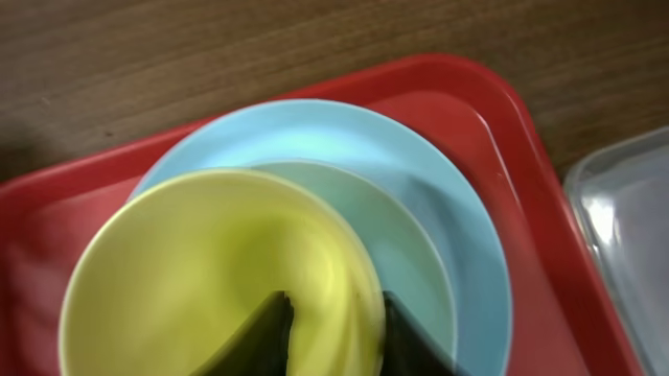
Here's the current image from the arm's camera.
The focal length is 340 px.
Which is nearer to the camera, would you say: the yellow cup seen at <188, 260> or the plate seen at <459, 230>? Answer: the yellow cup
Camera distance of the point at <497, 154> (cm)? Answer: 17.7 cm
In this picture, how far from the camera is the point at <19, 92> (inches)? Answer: 7.7 in
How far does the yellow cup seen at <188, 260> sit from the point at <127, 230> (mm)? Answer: 22 mm
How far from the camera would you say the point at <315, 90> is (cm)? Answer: 17.7 cm
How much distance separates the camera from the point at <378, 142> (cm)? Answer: 16.8 cm
